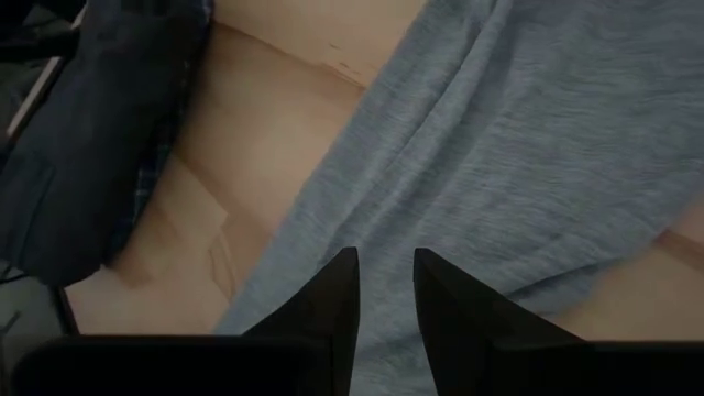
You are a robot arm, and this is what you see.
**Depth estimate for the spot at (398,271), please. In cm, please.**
From the lens, the spot at (398,271) is about 20.3 cm away.

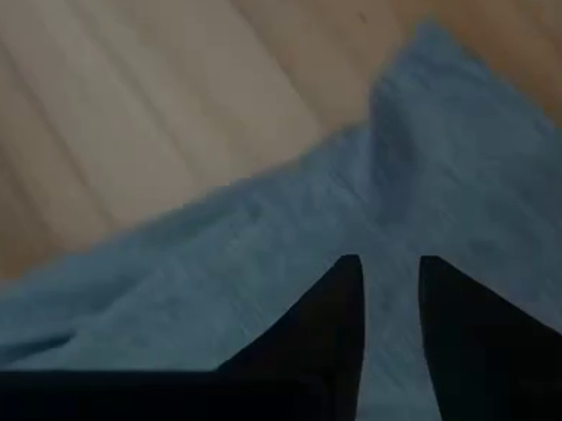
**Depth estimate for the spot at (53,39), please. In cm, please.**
From the lens, the spot at (53,39) is about 22.1 cm away.

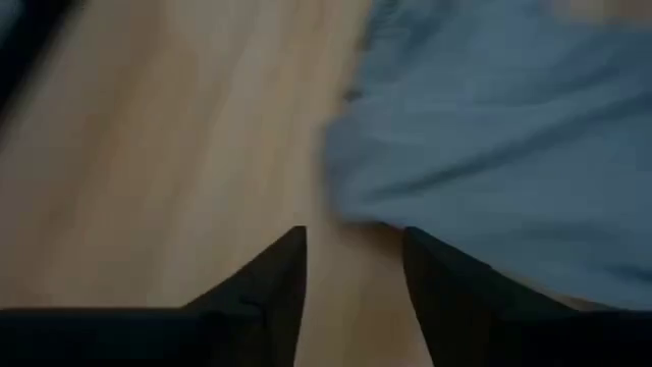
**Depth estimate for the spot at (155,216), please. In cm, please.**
From the lens, the spot at (155,216) is about 19.1 cm away.

